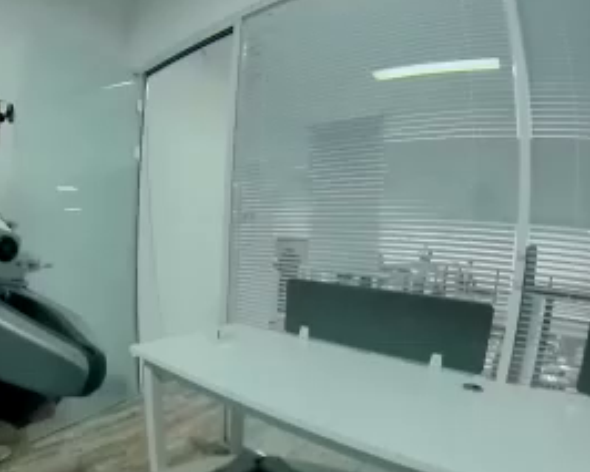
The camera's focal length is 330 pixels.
Of the point at (384, 34) and the point at (12, 244), the camera is closer to the point at (12, 244).
Of the point at (238, 324) and the point at (229, 5), the camera is closer to the point at (238, 324).
Of the point at (435, 267) and the point at (16, 351), the camera is closer to the point at (16, 351).
The point at (16, 351) and the point at (435, 267) are 116 centimeters apart.
